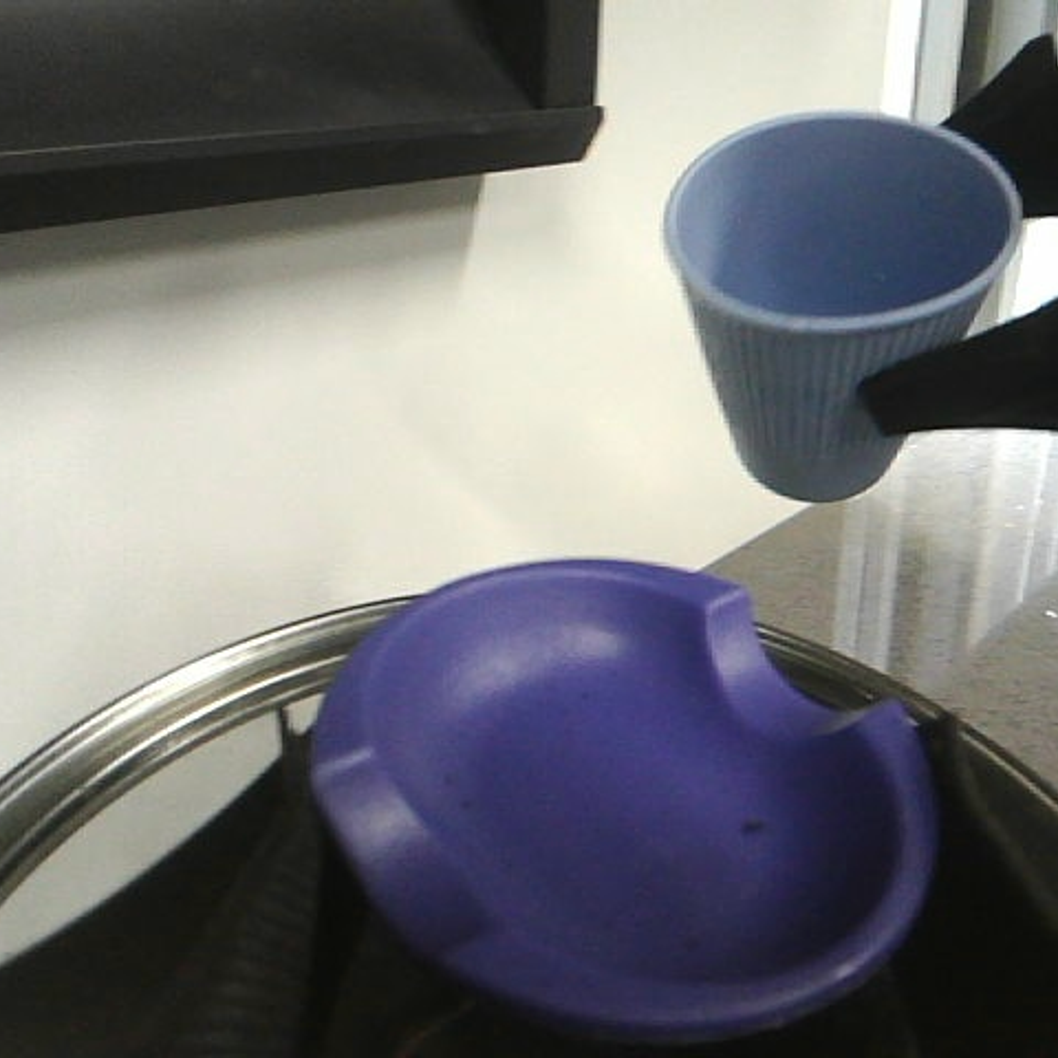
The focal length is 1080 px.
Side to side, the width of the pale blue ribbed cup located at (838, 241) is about 78 millimetres.
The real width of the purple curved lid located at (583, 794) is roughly 53 millimetres.
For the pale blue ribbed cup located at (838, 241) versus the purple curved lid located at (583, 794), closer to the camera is the purple curved lid.
